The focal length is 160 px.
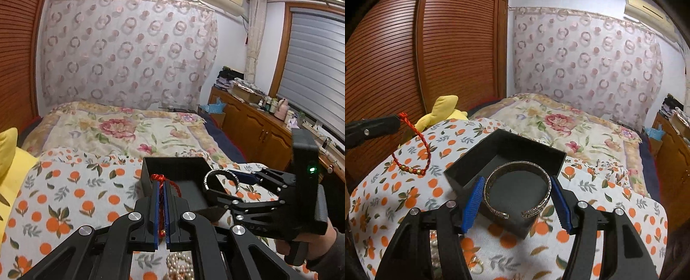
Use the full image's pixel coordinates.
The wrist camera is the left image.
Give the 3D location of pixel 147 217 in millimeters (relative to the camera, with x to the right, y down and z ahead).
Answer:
(-13, 43, 80)

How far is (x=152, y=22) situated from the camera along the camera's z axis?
5.123 feet

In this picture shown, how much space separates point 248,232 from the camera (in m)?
0.064

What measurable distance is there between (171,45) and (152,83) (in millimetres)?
570

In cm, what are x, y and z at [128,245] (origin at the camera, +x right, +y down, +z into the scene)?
(-2.0, 5.1, 6.3)

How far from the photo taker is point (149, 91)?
2043 mm

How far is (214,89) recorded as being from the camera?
7.350 feet

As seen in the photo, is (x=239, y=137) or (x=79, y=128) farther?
(x=239, y=137)

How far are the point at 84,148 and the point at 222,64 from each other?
2.180m

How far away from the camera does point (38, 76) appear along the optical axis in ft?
4.486

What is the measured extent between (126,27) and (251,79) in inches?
69.69

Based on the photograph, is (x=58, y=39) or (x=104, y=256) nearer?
(x=104, y=256)

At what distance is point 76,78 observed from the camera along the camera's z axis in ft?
5.286

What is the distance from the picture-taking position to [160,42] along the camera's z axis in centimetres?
172.9

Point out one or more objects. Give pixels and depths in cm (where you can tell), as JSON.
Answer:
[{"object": "floral quilt", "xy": [120, 130], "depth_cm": 104.6}, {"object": "orange-print cloth", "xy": [71, 197], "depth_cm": 22.7}, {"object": "bangle", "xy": [207, 180]}, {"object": "wooden cabinet", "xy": [252, 130], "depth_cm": 158.3}, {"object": "red braided cord bracelet", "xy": [159, 177]}]

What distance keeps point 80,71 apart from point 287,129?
2.358 meters

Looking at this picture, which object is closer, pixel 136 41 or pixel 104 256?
pixel 104 256

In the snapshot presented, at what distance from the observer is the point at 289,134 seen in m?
1.152
